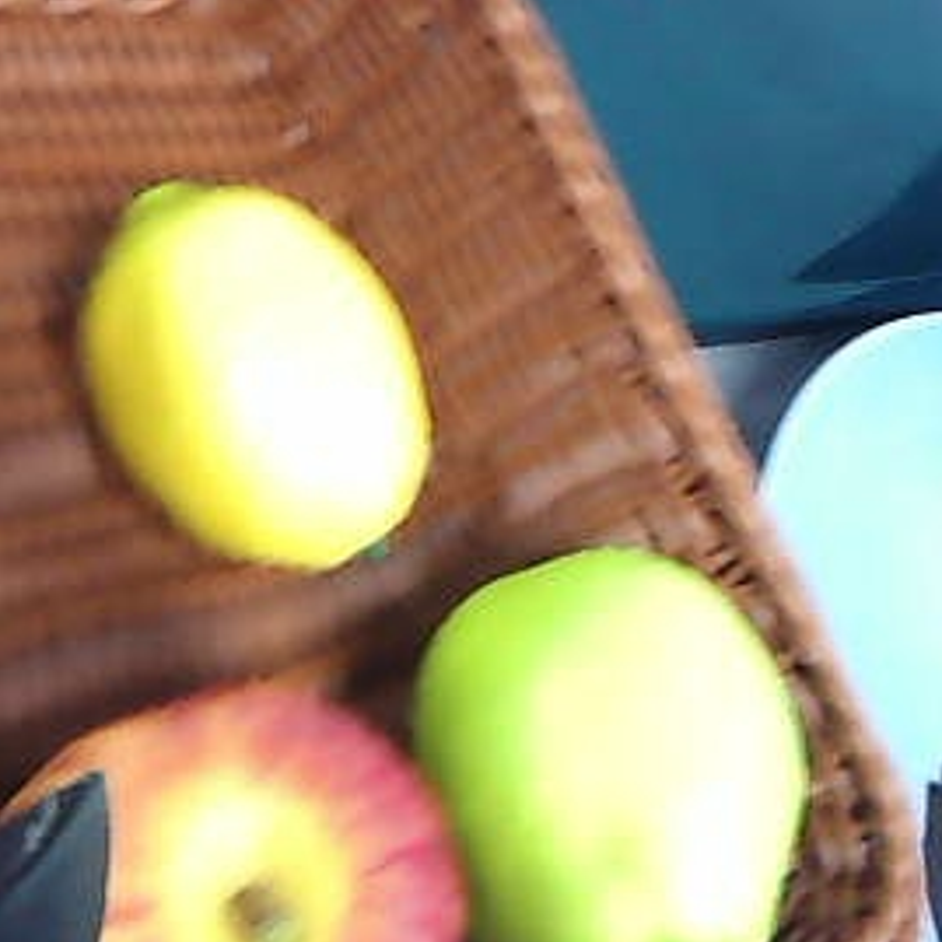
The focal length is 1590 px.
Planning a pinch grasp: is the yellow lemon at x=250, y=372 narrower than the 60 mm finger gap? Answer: no
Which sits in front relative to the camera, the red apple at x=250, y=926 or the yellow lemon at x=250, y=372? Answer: red apple
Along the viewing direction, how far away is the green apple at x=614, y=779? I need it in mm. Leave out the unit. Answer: 262
